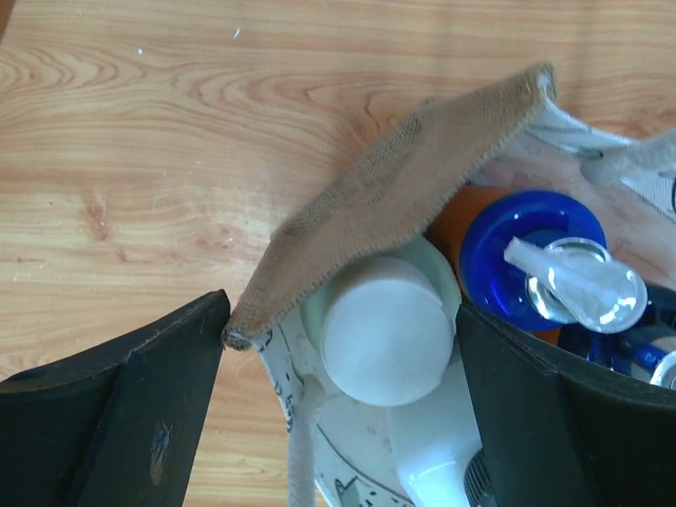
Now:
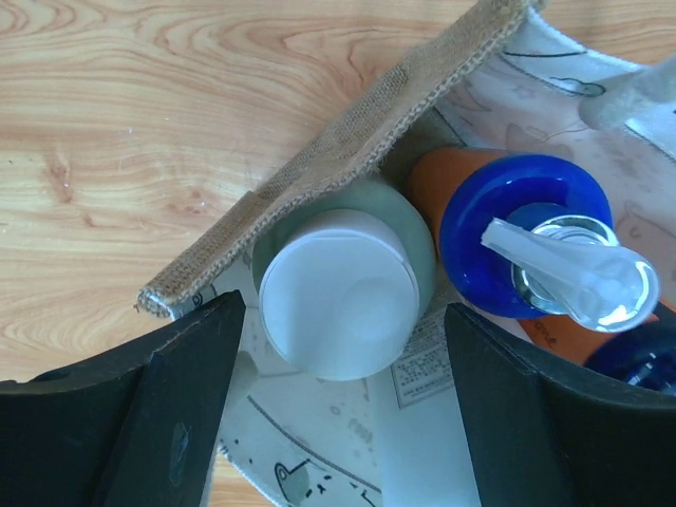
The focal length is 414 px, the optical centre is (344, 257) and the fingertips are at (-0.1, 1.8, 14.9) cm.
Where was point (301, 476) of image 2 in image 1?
[353, 492]
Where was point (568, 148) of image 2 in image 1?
[569, 192]
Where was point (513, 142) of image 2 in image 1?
[520, 185]
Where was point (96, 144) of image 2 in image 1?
[132, 186]
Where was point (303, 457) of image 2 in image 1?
[352, 475]
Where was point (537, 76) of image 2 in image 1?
[547, 141]
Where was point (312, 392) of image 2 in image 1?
[352, 413]
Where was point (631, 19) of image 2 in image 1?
[614, 74]
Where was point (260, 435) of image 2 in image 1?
[322, 453]
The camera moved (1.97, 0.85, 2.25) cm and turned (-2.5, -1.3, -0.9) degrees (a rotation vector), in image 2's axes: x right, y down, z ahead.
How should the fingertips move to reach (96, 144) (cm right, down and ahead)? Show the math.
In image 1: (132, 186)
Lens distortion: small
Corrected for the turn = (132, 186) rotated by (2.5, 1.3, 0.9) degrees = (143, 165)
Shift in x = 143 - 96 = 47 px
Pixels from centre = 143 - 344 = -201 px
Depth = (focal length * move right - pixels from centre * move ahead) / shift = (414 * 1.97 - (-201) * 2.25) / 47 = (815.58 - (-452.25)) / 47 = 1267.83 / 47 = 27.0 cm
Right of the camera ~ -16.4 cm
Down from the camera ~ -7.5 cm
From the fingertips = (right, down, depth) - fingertips = (-16.4, -7.5, 27.0) - (-0.1, 1.8, 14.9) = (-16.3, -9.3, 12.1) cm
If I closed now, would that point be between the fingertips? no
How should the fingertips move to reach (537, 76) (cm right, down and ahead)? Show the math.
In image 1: (547, 141)
Lens distortion: small
Corrected for the turn = (547, 141) rotated by (2.5, 1.3, 0.9) degrees = (564, 123)
Shift in y = 123 - 76 = 47 px
Pixels from centre = 123 - 257 = -134 px
Depth = (focal length * move down - pixels from centre * move ahead) / shift = (414 * 0.85 - (-134) * 2.25) / 47 = (351.9 - (-301.5)) / 47 = 653.4 / 47 = 13.9 cm
Right of the camera ~ 6.6 cm
Down from the camera ~ -6.2 cm
From the fingertips = (right, down, depth) - fingertips = (6.6, -6.2, 13.9) - (-0.1, 1.8, 14.9) = (6.7, -8.0, -1.0) cm
If I closed now, would that point be between the fingertips? no
